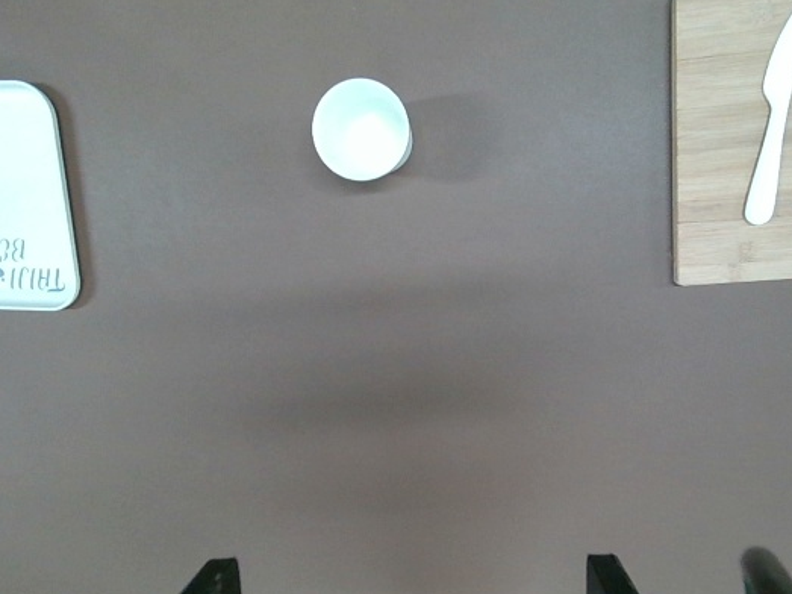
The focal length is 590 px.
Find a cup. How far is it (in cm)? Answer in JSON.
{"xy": [362, 129], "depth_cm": 49.1}
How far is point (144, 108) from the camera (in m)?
0.552
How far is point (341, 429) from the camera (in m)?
0.605
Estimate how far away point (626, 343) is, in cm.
54.9
